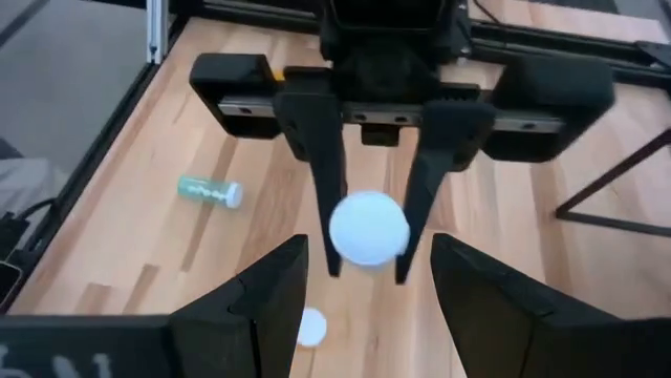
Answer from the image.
Which side of the bottle located at x=217, y=192, right or left from the camera's view, is nearer to the white cap located at x=369, y=227 for a hand to reach in?

Right

Which statement about distance from the camera is false: the bottle located at x=217, y=192 is nearer or the white cap located at x=369, y=227 is nearer?

The bottle is nearer

In the camera image, if the gripper moves a little to the right, is it moving away from or toward the bottle located at x=217, y=192?

Away from

